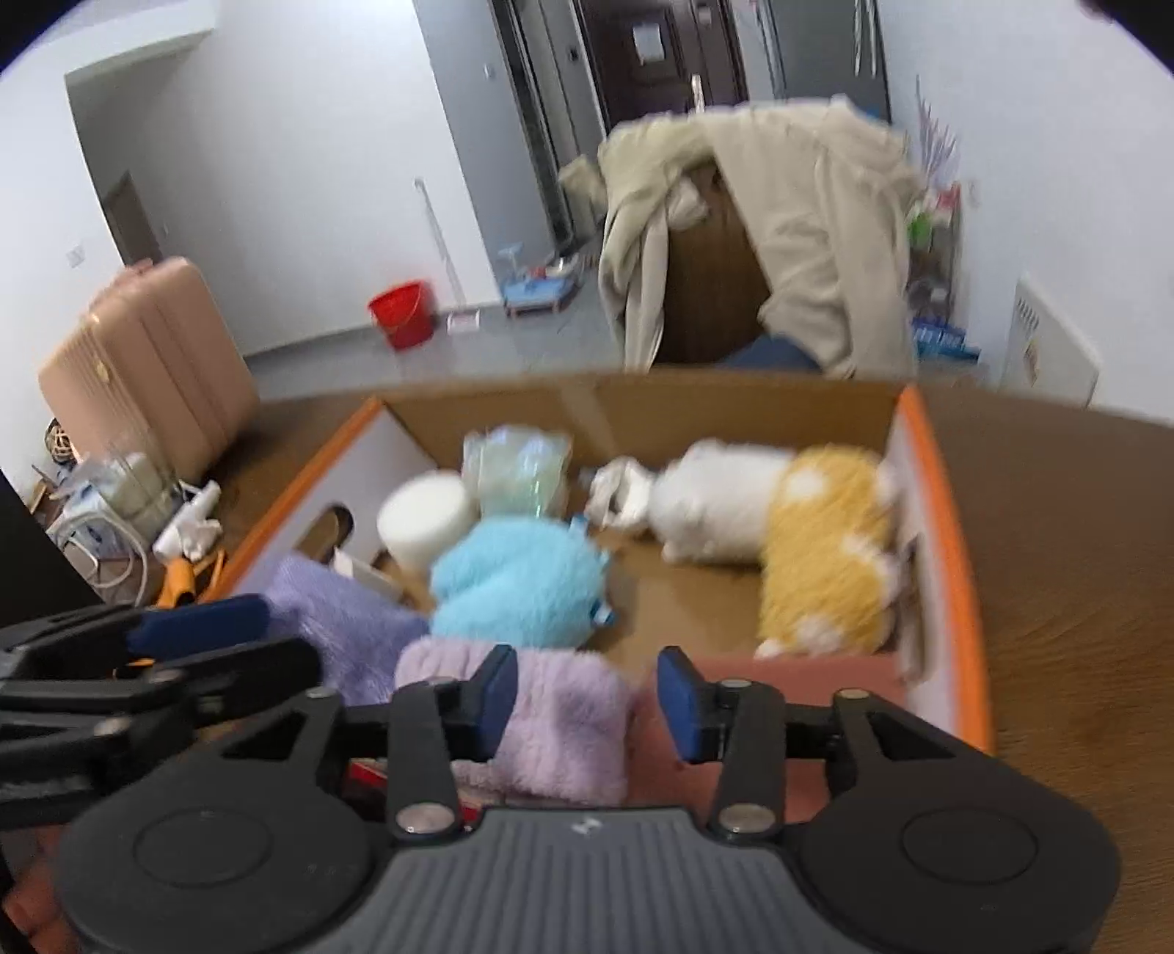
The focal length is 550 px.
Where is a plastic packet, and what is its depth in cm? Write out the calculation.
Location: (518, 470)
Edge pixels: (461, 472), (566, 472)
Size in the image = 566 - 461 = 105 px
Real size: about 5.9 cm
Depth = focal length * real size / size in the image = 550 * 5.9 / 105 = 30.9 cm
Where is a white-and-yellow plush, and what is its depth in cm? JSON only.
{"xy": [827, 557], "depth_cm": 20.3}
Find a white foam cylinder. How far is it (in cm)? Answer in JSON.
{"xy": [426, 522], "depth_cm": 30.1}
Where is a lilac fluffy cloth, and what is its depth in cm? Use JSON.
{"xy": [566, 705], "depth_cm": 17.3}
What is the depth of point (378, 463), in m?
0.338
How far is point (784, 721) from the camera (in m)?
0.086
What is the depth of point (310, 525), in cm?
29.1
